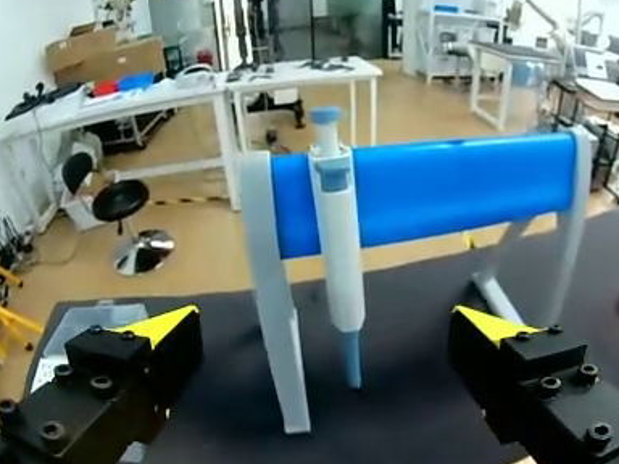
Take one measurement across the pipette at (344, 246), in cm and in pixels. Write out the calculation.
Actual span ~ 2.3 cm
Edges: (321, 248), (360, 245)
Apparent span = sqrt((360 - 321)**2 + (248 - 245)**2) = 39 px
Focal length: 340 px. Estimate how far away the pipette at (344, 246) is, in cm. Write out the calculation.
Distance = focal length * actual span / apparent span = 340 * 2.3 / 39 = 20.1 cm
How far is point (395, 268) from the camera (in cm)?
49.4
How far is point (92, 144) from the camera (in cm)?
236.3
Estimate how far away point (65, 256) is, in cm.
159.3
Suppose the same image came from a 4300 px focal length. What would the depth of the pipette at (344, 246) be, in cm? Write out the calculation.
Distance = focal length * actual span / apparent span = 4300 * 2.3 / 39 = 253.6 cm
